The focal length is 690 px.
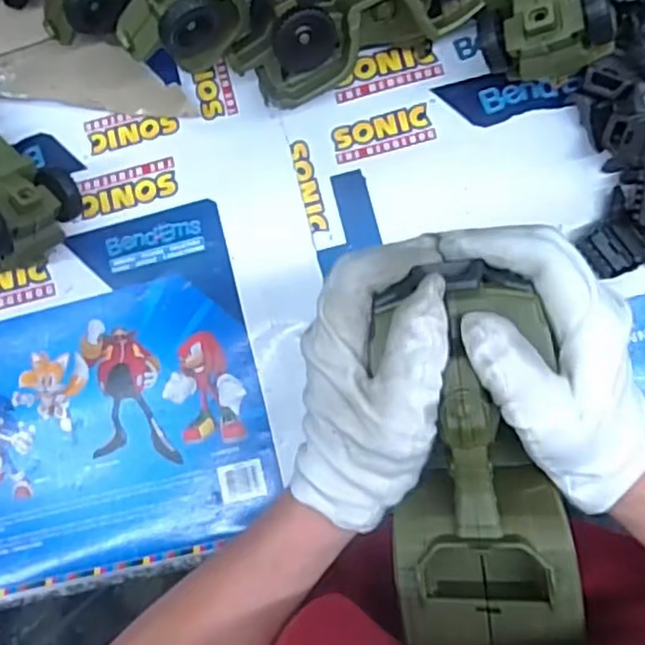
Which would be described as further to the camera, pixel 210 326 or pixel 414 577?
pixel 210 326

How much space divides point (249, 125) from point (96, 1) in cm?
14.9

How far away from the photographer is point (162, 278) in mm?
541

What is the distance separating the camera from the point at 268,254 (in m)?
0.540

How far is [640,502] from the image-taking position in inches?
13.14

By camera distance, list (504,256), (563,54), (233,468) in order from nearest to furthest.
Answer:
1. (504,256)
2. (563,54)
3. (233,468)

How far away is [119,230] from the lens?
0.542 meters

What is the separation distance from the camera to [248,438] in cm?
53.2

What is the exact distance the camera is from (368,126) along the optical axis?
21.43 inches

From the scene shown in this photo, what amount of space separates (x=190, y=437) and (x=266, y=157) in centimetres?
22.9

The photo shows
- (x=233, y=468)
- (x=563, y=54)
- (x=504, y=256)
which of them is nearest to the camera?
(x=504, y=256)

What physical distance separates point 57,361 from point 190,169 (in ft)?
0.625

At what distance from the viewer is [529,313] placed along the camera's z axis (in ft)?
1.015

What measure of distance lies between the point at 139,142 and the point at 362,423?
345 mm

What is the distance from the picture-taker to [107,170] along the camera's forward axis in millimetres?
547

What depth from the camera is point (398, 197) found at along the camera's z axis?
1.776ft

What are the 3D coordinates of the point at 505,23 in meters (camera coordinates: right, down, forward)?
(0.128, -0.211, 0.486)

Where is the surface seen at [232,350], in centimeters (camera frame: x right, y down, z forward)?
(-7.2, 2.2, 53.7)

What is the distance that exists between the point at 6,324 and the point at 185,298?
0.495ft

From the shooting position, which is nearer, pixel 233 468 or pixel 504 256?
pixel 504 256

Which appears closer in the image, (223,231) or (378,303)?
(378,303)

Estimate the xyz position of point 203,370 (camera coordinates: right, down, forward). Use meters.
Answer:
(-0.095, 0.037, 0.536)

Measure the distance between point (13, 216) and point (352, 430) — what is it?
1.002 feet
